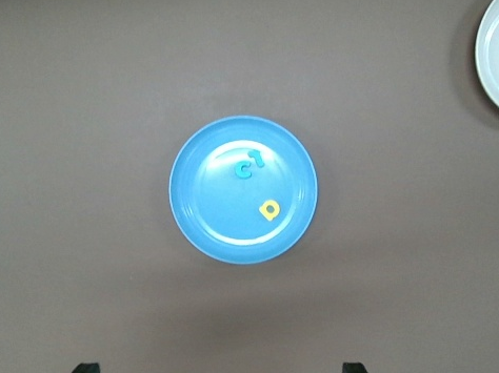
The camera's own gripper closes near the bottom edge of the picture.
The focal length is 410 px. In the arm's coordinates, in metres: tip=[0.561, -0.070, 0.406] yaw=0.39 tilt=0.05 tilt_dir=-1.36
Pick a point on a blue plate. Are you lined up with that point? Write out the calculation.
Blue plate: at (243, 182)
Where the gripper would land: (243, 223)
Gap right in the picture ~ 0.001 m
Gap up in the picture ~ 0.057 m
Picture right, in the arm's axes = (cos(yaw), sin(yaw)) = (cos(0.39), sin(0.39)) = (0.925, 0.380)
Picture up, in the arm's axes = (-sin(yaw), cos(yaw)) = (-0.380, 0.925)
Move = gap right * picture right + gap up * picture up = 0.001 * (0.925, 0.380) + 0.057 * (-0.380, 0.925) = (-0.021, 0.053) m
New position = tip + move = (0.561, -0.070) + (-0.021, 0.053) = (0.540, -0.017) m
Distance to move = sqrt((-0.021)**2 + 0.053**2) = 0.057 m
Lined up (within 0.02 m)? 0.057 >= 0.02, so no
